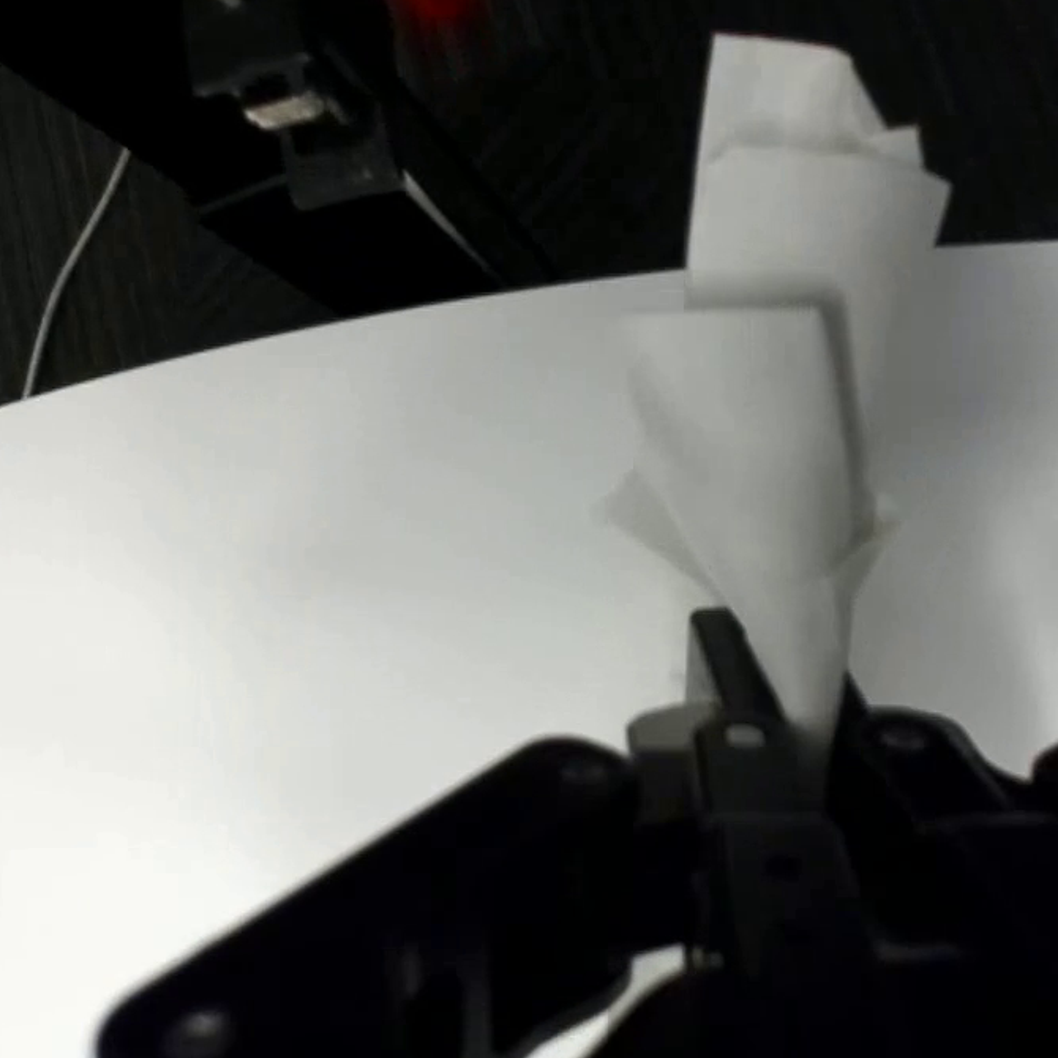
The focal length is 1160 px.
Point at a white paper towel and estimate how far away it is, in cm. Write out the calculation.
Location: (746, 496)
Opposite edges: (635, 365), (874, 408)
Span in the image = sqrt((874 - 635)**2 + (408 - 365)**2) = 243 px
True span ~ 3.4 cm
Distance from the camera = focal length * true span / span in the image = 1160 * 3.4 / 243 = 16.2 cm
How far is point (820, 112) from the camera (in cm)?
15.9
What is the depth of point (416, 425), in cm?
27.0
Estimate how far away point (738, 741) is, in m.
0.127
